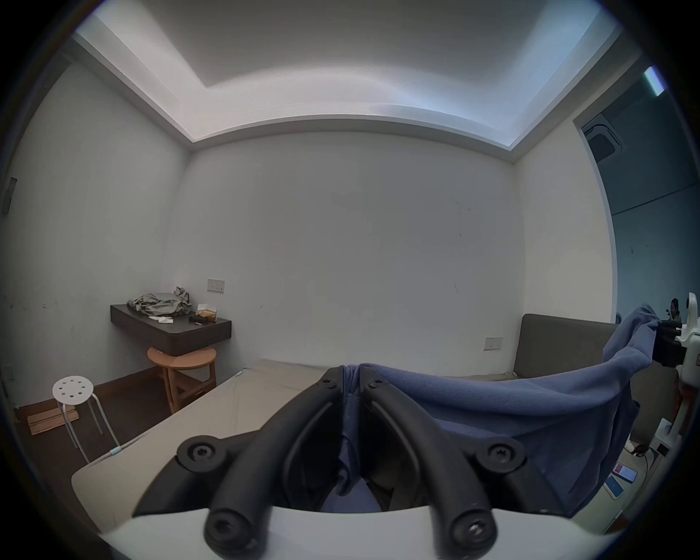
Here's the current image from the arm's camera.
**What's the range from the camera to the spot at 411,221?
Options: 0.7 m | 1.4 m**
1.4 m

**What's the distance from my viewpoint to the spot at 371,298?
Options: 2.3 m | 0.8 m | 1.4 m | 3.8 m**
1.4 m

**Find the distance between the spot at 385,224 and the spot at 299,168.
Options: 0.5 m | 1.2 m | 0.8 m | 1.7 m**
0.8 m

